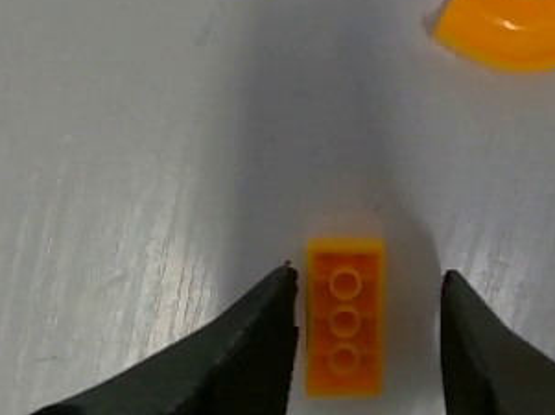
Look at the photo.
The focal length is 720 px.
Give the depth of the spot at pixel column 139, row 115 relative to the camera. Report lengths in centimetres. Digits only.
15.4
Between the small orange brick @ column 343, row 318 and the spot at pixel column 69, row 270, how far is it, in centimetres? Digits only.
5.8
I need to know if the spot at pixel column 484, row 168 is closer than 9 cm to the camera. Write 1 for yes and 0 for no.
0
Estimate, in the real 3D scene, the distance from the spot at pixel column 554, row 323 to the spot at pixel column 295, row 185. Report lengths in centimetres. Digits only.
6.5
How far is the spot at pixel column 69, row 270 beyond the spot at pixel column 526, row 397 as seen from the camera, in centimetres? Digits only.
8.0
